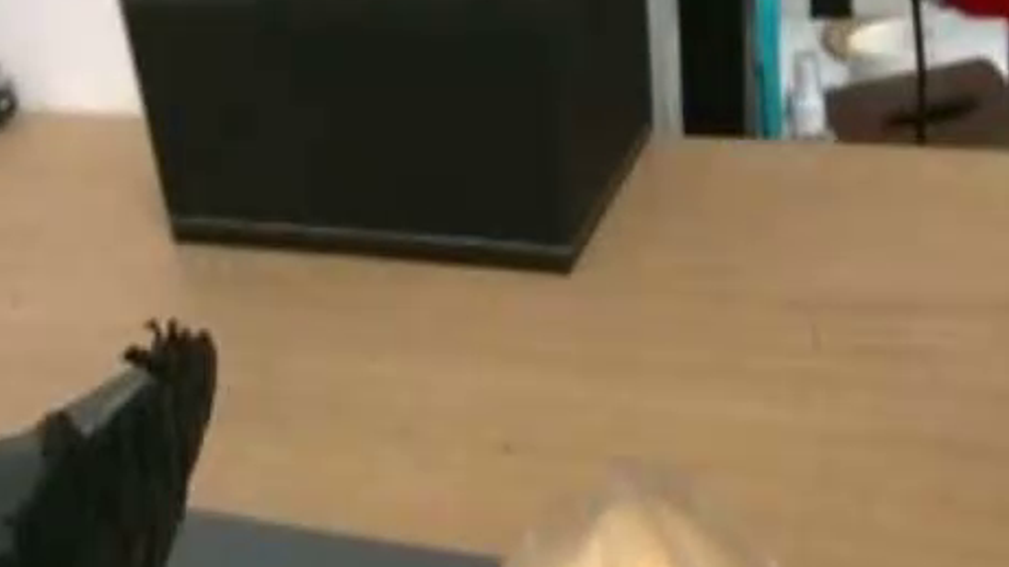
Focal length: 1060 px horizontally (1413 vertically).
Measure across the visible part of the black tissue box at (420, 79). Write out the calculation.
Real size ≈ 22.1 cm
Edges: (143, 92), (648, 69)
Size in the image = √((648 - 143)² + (92 - 69)²) = 506 px
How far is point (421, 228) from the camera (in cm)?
43.9
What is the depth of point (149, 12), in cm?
44.1
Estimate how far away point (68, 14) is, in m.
0.624
